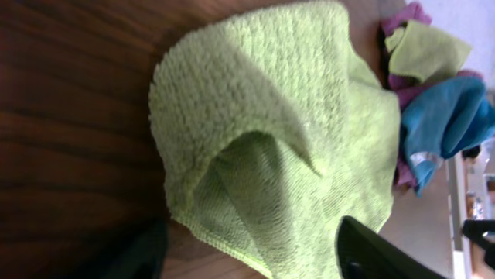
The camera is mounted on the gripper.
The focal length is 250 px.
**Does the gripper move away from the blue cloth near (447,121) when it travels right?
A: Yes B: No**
B: No

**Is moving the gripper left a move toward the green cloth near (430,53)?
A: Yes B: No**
B: No

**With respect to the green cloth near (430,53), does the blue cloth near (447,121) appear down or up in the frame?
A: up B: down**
B: down

